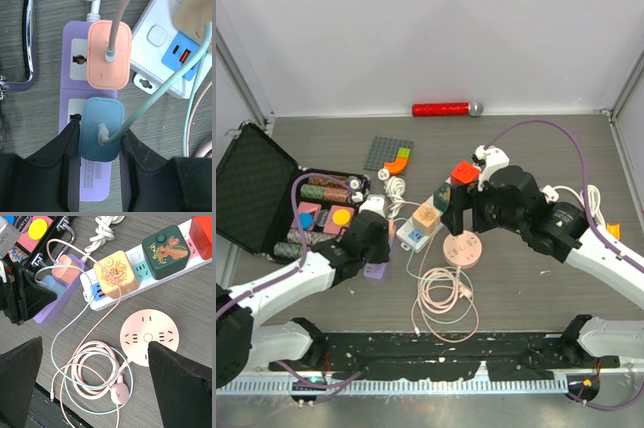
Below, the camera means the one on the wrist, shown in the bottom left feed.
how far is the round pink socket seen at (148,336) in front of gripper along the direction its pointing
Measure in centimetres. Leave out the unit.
11.0
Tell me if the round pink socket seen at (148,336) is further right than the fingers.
Yep.
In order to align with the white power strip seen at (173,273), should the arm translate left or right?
right
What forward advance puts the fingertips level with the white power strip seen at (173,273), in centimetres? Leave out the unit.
18.5
